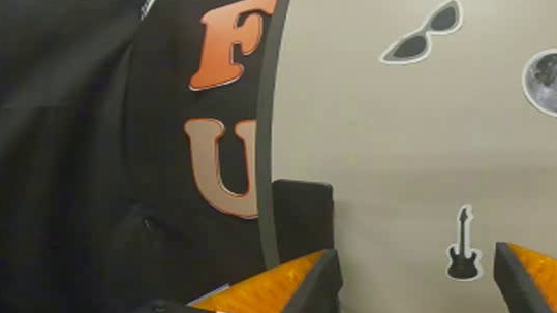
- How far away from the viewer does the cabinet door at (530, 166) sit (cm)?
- 14.4 centimeters
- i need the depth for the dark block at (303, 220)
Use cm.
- 18.7 centimeters
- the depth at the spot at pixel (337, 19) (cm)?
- 20.2 centimeters
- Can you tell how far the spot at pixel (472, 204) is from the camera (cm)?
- 16.1 centimeters
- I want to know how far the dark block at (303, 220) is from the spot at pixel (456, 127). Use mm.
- 104 millimeters
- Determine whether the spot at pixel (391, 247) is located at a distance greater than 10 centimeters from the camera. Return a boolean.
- true
